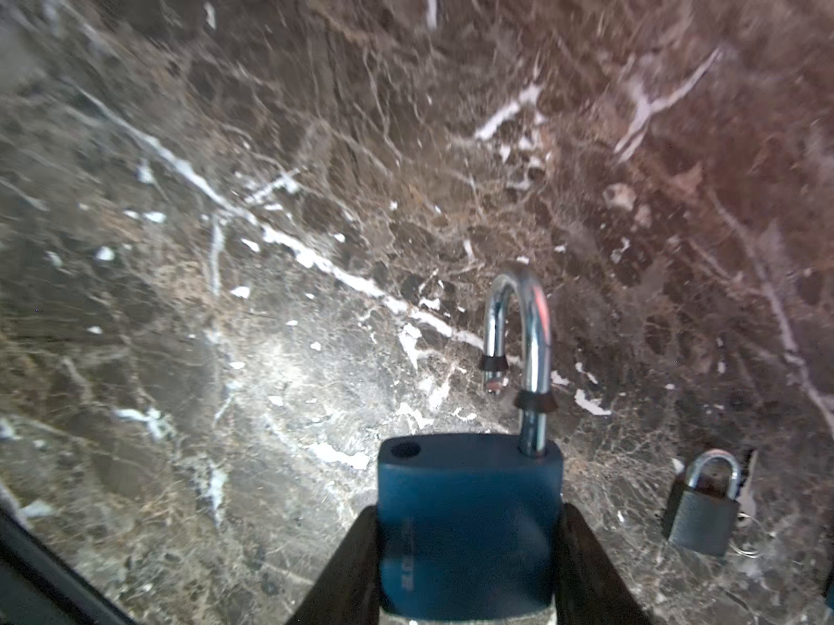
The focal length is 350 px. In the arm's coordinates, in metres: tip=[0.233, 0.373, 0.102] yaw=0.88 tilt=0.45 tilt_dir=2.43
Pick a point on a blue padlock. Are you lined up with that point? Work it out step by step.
Blue padlock: at (465, 482)
Spot straight below the gripper: (460, 524)
Gap right in the picture: about 0.002 m
Gap up in the picture: about 0.018 m
Picture right, in the arm's axes = (cos(yaw), sin(yaw)) = (cos(0.88), sin(0.88)) = (0.637, 0.771)
Picture up, in the arm's axes = (-sin(yaw), cos(yaw)) = (-0.771, 0.637)
Move = gap right * picture right + gap up * picture up = 0.002 * (0.637, 0.771) + 0.018 * (-0.771, 0.637) = (-0.013, 0.013) m
Goal = tip + move = (0.233, 0.373) + (-0.013, 0.013) = (0.220, 0.386) m
Length of the move = sqrt((-0.013)^2 + 0.013^2) = 0.018 m
Lined up (within 0.02 m)? 0.018 < 0.02, so yes
